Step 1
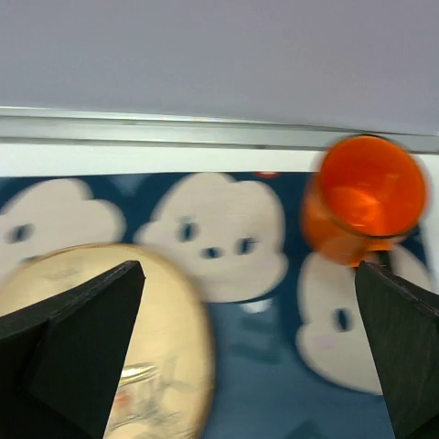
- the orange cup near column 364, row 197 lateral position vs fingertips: Right by 11.2cm
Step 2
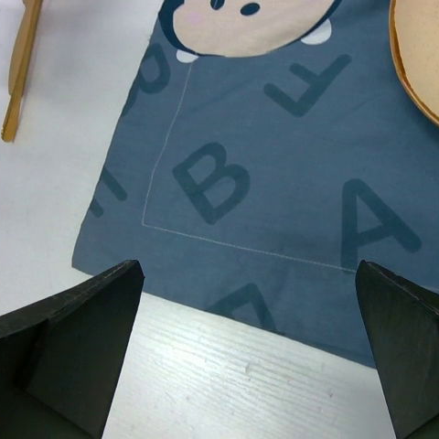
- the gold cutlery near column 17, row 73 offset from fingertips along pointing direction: 23.9cm
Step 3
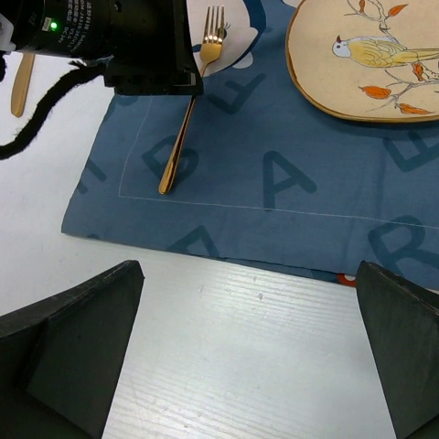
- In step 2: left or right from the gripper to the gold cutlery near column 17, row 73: Left
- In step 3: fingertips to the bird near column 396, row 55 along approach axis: 25.7cm
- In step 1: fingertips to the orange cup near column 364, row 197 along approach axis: 16.2cm
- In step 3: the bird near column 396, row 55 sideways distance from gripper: Right by 14.0cm
